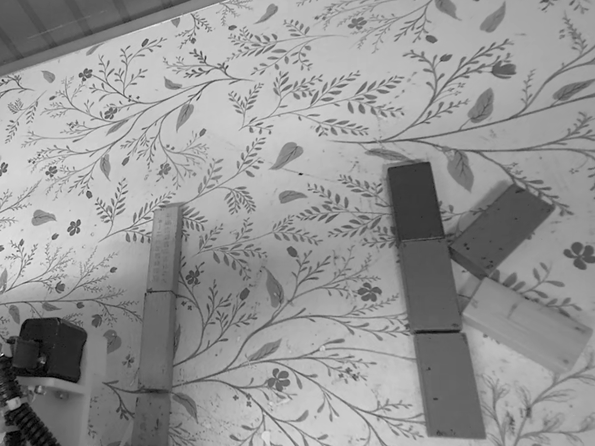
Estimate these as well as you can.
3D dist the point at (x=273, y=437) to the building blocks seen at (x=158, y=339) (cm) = 11.1
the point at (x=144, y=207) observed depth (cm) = 39.5
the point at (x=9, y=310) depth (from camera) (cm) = 35.9
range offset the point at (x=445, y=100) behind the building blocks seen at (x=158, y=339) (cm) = 8.6
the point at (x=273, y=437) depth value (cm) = 30.3
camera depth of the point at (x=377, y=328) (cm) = 33.2
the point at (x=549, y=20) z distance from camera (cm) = 43.0
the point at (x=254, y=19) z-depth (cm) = 47.9
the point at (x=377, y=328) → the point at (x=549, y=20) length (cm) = 27.7
